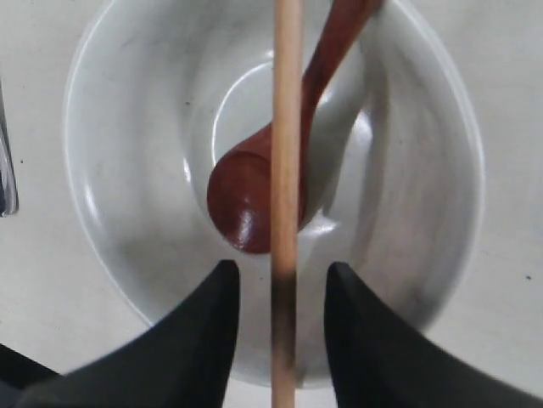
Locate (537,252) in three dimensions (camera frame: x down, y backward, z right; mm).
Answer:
(22, -141, 89)

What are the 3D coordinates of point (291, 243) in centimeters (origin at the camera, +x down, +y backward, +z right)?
(1.4, -10.2, 0.5)

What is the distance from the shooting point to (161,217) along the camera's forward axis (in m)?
0.166

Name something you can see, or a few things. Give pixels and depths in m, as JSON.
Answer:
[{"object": "spoon", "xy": [246, 200], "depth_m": 0.151}, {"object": "bowl", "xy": [127, 170], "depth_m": 0.156}, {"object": "chopstick", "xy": [287, 127], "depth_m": 0.095}]

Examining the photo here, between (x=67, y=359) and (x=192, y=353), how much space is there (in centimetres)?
24.3

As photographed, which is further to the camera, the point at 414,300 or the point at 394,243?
the point at 394,243

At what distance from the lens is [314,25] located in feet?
0.473

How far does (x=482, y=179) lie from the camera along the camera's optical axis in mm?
98

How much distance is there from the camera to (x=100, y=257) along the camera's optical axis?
0.147 meters

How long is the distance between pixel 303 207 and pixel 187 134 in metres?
0.056

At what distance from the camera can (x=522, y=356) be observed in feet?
0.500

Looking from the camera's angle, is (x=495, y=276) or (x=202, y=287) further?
(x=495, y=276)

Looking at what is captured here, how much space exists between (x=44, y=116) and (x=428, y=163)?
19.4cm

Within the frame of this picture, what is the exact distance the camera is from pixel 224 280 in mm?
101

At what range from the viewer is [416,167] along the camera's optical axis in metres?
0.131

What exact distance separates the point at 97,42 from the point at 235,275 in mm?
81

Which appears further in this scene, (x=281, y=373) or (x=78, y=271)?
(x=78, y=271)

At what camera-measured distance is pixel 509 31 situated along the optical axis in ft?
0.429
